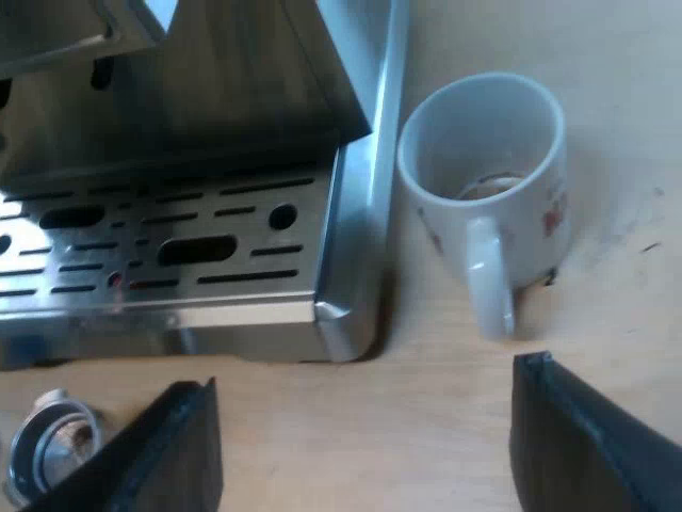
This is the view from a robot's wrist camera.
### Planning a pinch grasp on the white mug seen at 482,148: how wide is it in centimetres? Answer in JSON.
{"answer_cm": 7.7}

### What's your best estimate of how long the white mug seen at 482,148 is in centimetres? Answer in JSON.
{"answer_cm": 11.9}

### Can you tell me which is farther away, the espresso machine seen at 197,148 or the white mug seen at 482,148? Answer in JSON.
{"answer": "espresso machine"}

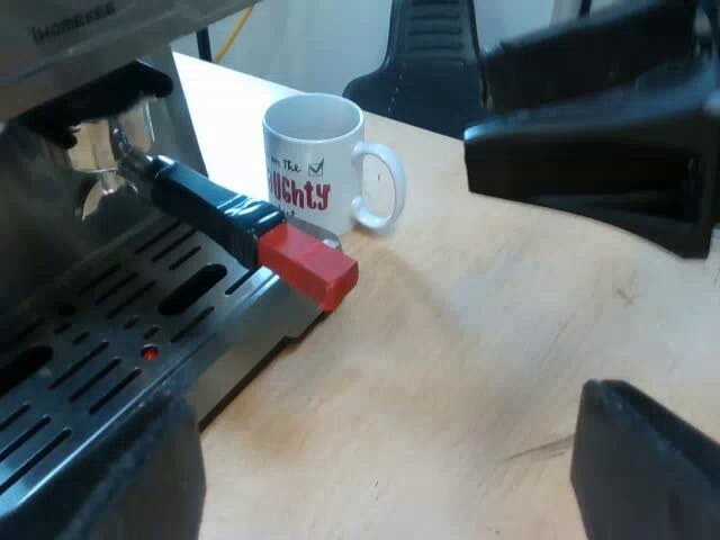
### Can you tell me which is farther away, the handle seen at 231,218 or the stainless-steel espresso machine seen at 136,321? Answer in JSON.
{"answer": "stainless-steel espresso machine"}

